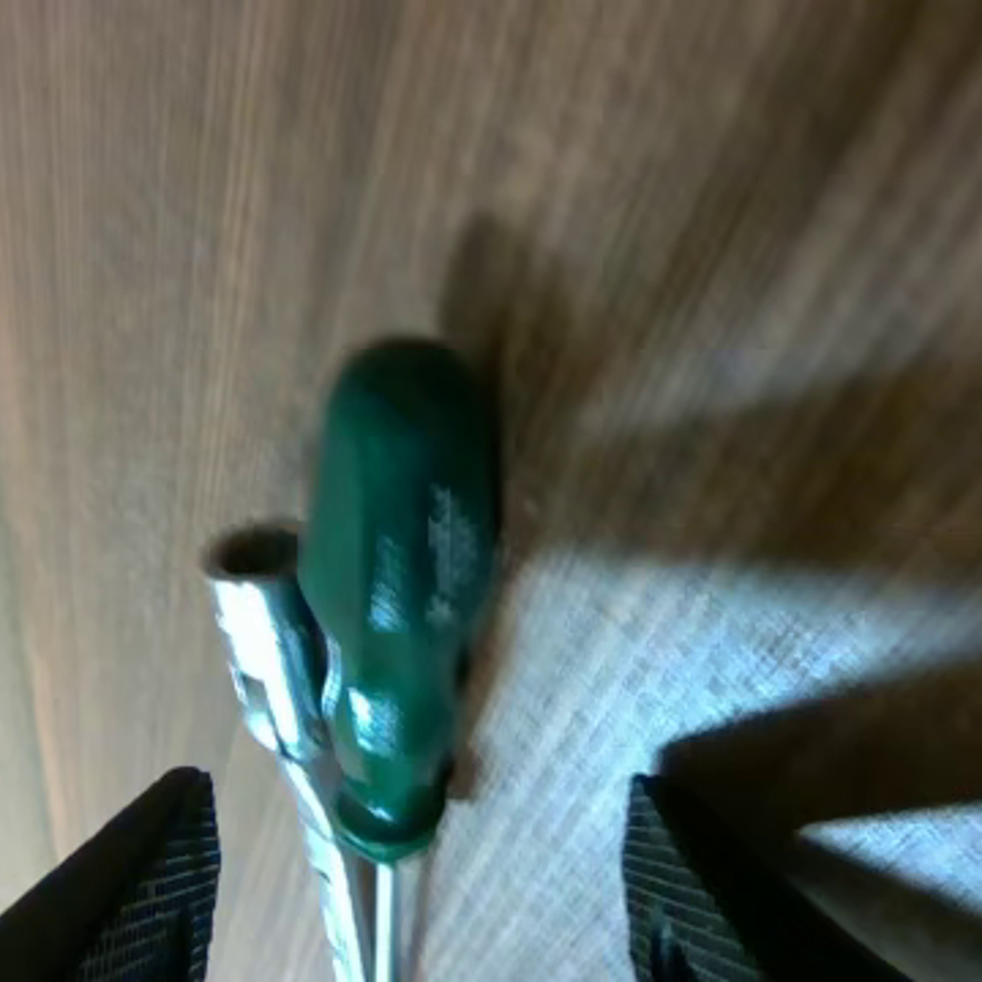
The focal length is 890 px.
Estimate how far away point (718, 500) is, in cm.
8.0
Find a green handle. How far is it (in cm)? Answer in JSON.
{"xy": [402, 516], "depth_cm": 8.5}
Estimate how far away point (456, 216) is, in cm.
9.2
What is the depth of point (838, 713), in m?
0.077
